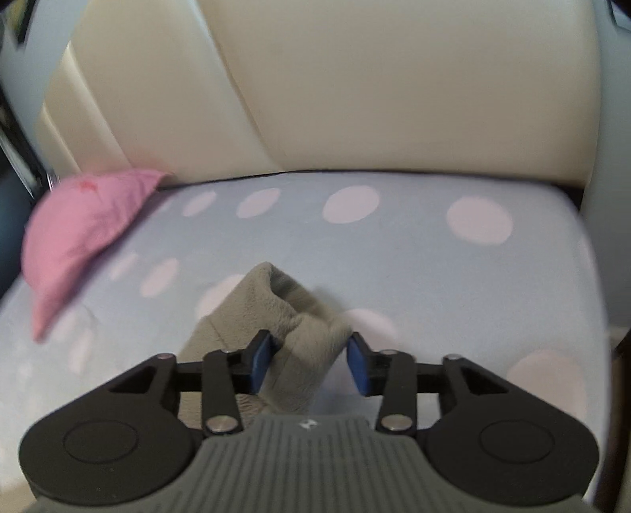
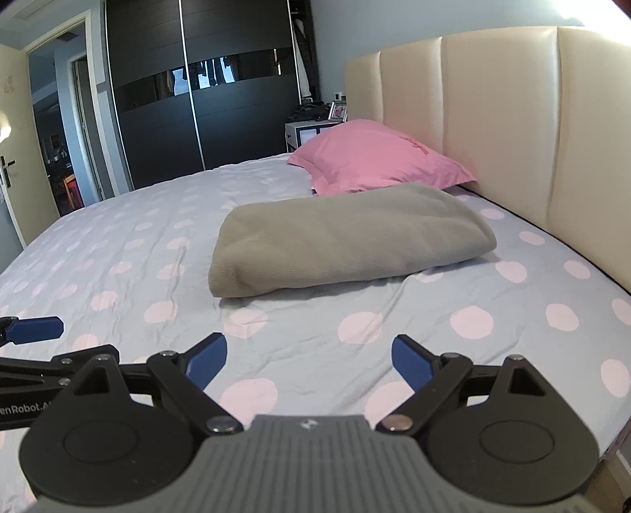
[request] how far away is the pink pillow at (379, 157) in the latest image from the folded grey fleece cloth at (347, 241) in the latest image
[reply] 459 mm.
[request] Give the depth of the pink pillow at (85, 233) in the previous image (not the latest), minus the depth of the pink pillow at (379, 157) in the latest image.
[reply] -405 mm.
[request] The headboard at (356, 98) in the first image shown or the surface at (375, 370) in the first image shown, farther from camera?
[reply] The headboard at (356, 98) in the first image shown.
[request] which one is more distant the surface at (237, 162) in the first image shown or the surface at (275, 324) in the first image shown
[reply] The surface at (237, 162) in the first image shown.
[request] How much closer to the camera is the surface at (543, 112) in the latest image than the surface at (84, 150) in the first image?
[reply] 208 mm.
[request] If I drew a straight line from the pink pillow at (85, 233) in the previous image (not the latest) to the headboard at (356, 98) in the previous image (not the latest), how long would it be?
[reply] 515 mm.
